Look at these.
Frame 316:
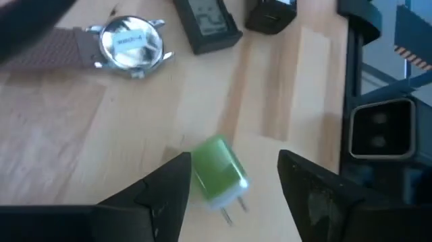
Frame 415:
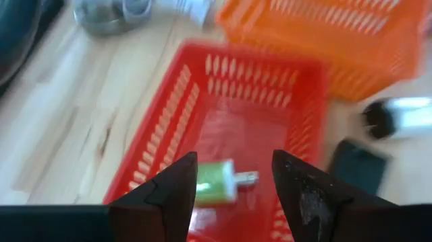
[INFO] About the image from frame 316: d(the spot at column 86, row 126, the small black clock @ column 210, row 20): 104 mm
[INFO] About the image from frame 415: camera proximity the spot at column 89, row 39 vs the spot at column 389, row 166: the spot at column 389, row 166
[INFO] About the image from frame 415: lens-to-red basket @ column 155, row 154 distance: 161 mm
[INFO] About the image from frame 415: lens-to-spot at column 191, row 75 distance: 193 mm
